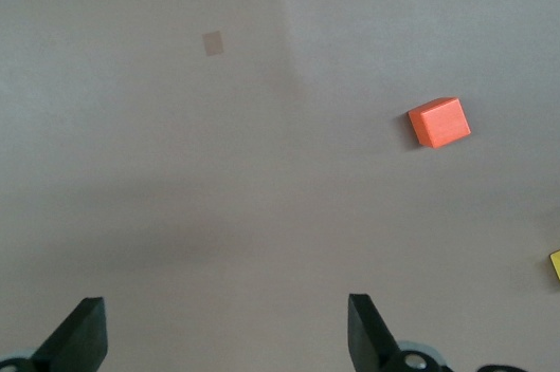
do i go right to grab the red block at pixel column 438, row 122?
yes
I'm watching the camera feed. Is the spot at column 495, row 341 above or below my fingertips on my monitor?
below
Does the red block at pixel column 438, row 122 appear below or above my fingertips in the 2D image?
above
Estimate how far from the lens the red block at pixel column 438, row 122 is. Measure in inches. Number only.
19.9
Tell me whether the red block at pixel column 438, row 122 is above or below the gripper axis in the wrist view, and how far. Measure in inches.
2.5 up
